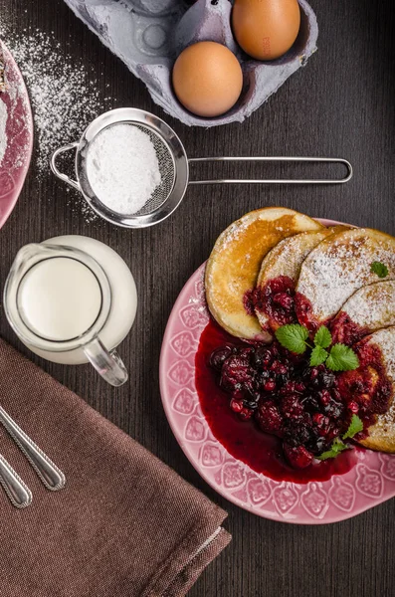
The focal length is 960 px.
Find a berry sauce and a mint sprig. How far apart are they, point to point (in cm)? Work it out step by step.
Berry sauce: pixel (271, 408), depth: about 62.0 cm
Mint sprig: pixel (318, 350), depth: about 61.1 cm
Gap in the image plane: about 4.8 cm
Depth gap = 62.0 - 61.1 = 0.9 cm
Straight-line distance = sqrt(gap in the image plane^2 + depth gap^2) = sqrt(4.8^2 + 0.9^2) = 4.9 cm
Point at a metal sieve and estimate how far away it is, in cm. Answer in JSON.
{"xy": [167, 167], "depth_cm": 63.6}
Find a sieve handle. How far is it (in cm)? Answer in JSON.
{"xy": [276, 180], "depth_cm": 65.0}
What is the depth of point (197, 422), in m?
0.626
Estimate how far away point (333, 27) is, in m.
0.670
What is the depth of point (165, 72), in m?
0.613
